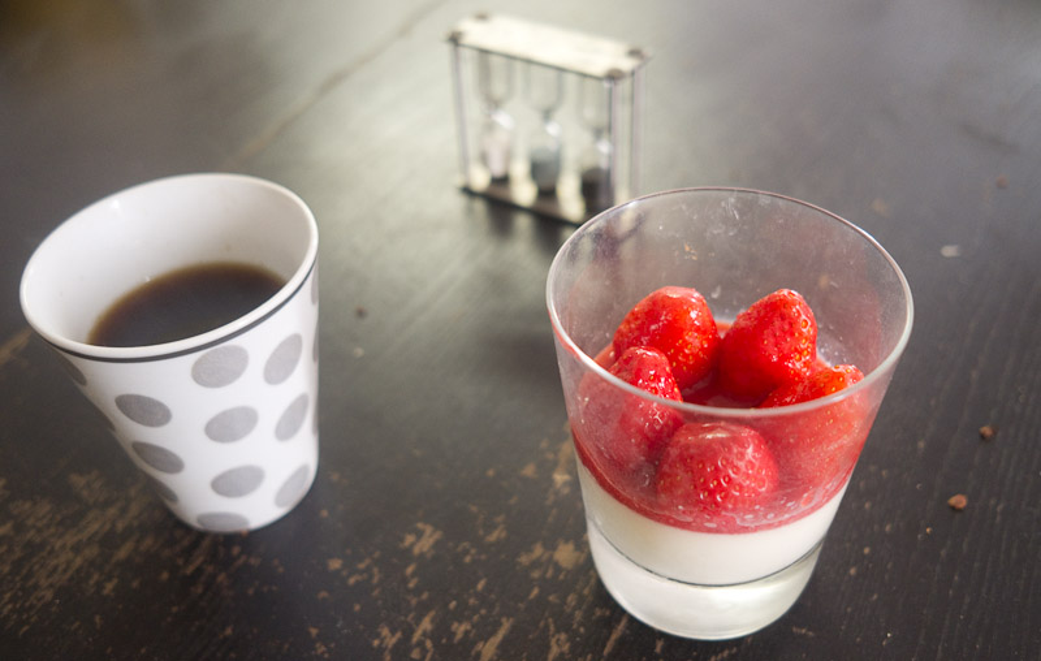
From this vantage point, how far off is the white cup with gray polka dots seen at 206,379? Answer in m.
about 0.33 meters
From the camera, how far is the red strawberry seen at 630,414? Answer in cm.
about 30 centimeters
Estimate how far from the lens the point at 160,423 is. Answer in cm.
about 34 centimeters
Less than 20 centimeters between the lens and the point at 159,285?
no
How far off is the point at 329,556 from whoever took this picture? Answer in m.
about 0.36 meters
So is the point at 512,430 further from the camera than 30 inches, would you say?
no
